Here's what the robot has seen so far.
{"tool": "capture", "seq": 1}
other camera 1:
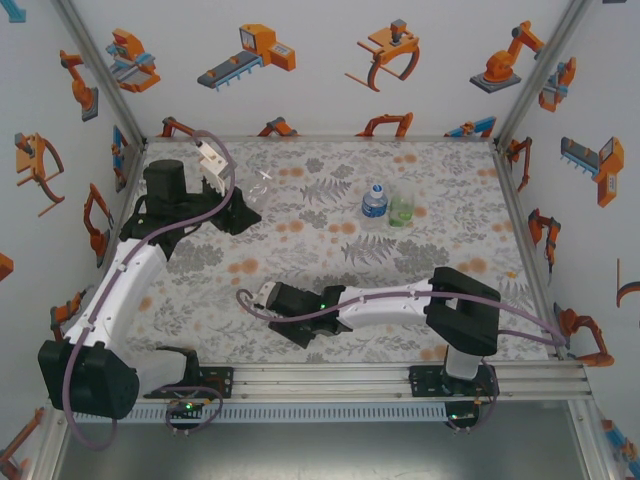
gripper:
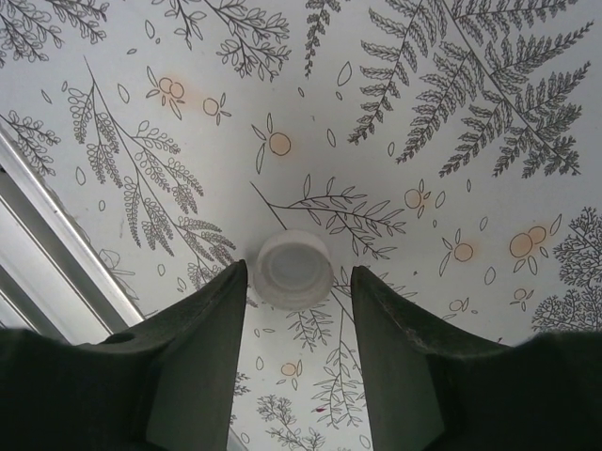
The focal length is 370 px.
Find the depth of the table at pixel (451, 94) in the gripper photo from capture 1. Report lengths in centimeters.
about 13.2 centimetres
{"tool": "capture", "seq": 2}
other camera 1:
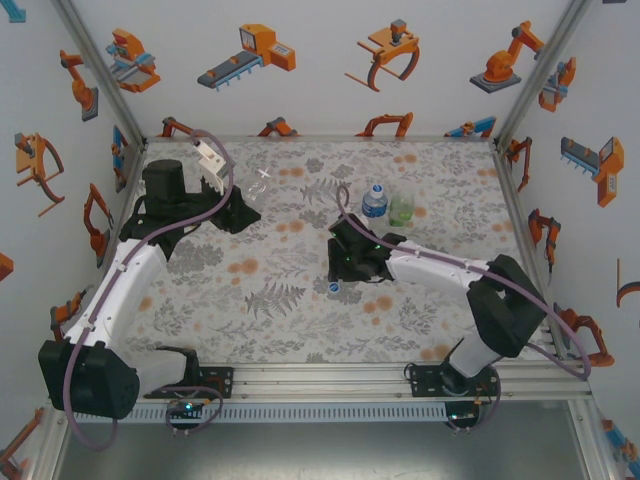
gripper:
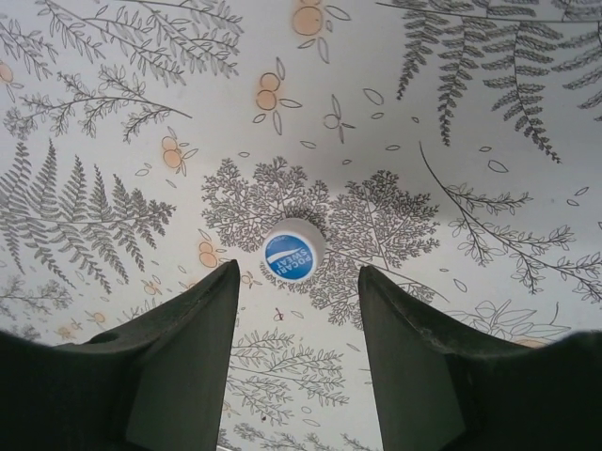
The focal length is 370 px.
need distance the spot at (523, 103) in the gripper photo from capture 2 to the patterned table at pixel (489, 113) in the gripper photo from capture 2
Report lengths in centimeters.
about 1.2 centimetres
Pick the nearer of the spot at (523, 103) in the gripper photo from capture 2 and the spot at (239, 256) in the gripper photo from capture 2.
the spot at (523, 103) in the gripper photo from capture 2
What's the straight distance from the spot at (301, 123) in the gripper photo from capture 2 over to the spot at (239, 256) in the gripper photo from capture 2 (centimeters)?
about 8.2 centimetres
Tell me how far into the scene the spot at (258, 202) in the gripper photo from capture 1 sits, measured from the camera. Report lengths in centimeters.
about 14.6 centimetres
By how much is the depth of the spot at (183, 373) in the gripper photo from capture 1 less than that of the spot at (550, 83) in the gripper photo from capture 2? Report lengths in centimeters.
6.7 centimetres
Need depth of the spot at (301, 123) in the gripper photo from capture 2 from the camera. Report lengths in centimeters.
about 16.8 centimetres
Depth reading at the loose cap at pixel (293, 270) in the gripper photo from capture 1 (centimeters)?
about 15.6 centimetres
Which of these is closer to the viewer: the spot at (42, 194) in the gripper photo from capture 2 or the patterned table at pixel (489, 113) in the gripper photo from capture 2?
the patterned table at pixel (489, 113) in the gripper photo from capture 2
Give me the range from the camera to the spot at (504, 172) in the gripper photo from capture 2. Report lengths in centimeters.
about 15.4 centimetres
